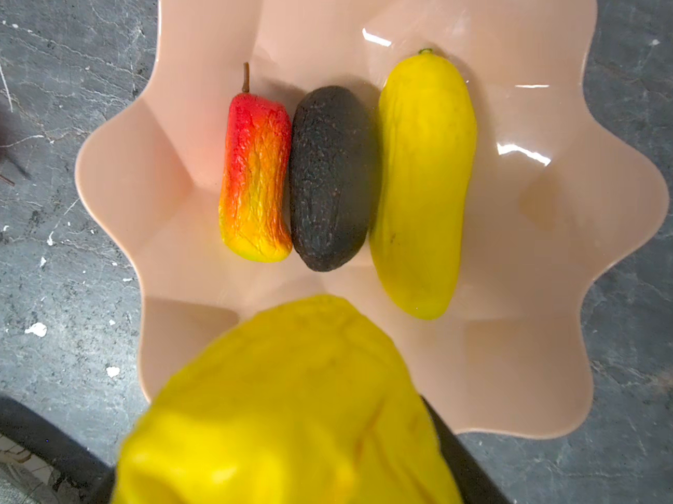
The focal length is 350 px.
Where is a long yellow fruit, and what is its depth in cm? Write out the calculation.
Position in the image: (428, 124)
Edges: (415, 316), (432, 51)
Span in pixels = sqrt((432 - 415)^2 + (316 - 51)^2) = 266 px
Physical span ≈ 12.3 cm
Distance from the camera = focal length * physical span / span in pixels = 350 * 12.3 / 266 = 16.2 cm
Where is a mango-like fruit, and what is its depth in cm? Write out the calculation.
Position in the image: (258, 130)
Edges: (224, 163), (286, 162)
Span in pixels = sqrt((286 - 224)^2 + (163 - 162)^2) = 62 px
Physical span ≈ 3.1 cm
Distance from the camera = focal length * physical span / span in pixels = 350 * 3.1 / 62 = 17.5 cm
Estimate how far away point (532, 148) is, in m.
0.19
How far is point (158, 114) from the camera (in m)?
0.17
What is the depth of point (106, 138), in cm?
15.6
